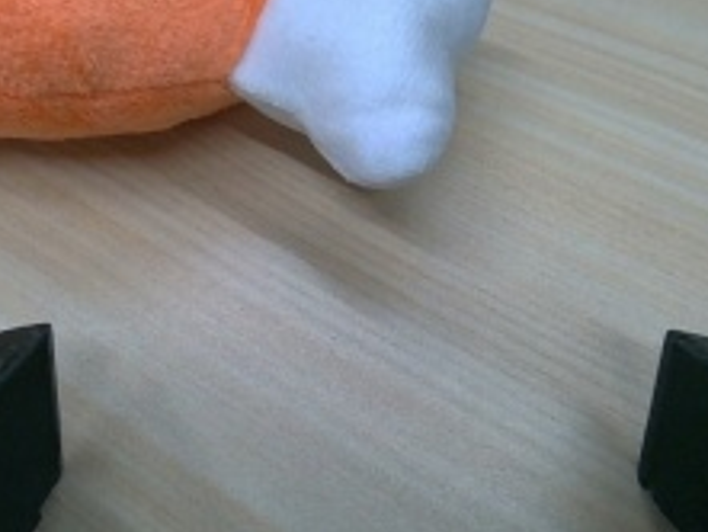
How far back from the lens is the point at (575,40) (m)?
About 0.153m.
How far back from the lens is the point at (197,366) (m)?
About 0.107m.
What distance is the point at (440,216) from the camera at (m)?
About 0.126m.
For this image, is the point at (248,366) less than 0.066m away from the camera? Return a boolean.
False
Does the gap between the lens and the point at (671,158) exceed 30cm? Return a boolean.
False
